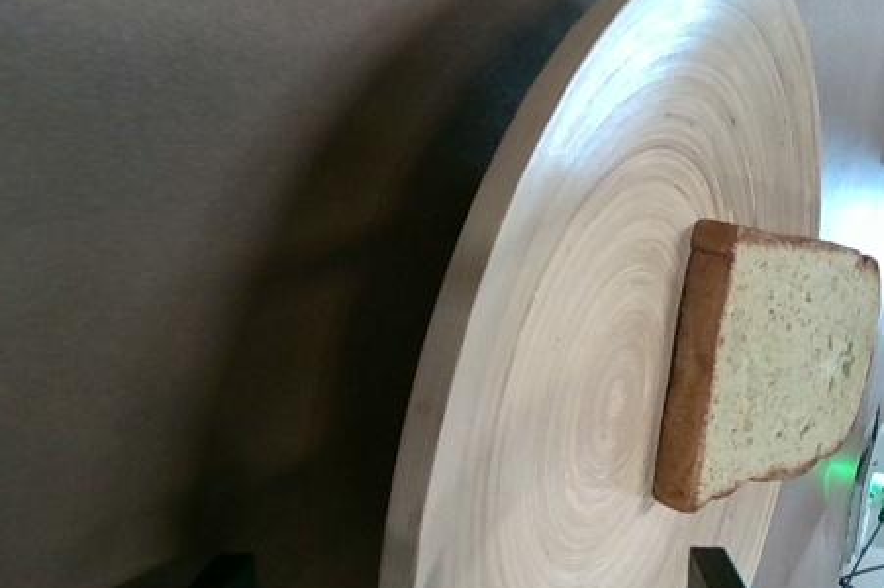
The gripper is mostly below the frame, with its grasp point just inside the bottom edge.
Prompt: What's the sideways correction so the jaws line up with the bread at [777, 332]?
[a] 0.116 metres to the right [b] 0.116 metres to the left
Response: [a]

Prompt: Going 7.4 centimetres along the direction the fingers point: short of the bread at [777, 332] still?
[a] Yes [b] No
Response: [a]

